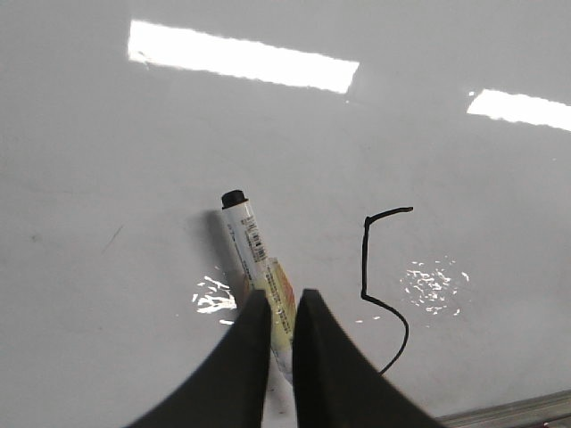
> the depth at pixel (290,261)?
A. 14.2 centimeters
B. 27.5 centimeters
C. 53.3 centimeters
B
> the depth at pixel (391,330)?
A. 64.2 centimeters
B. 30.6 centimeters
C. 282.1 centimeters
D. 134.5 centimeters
B
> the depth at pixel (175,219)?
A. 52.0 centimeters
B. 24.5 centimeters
B
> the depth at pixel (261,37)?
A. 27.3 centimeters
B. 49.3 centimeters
A
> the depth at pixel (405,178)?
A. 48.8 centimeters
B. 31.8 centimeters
B
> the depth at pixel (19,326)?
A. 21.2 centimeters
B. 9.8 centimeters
A
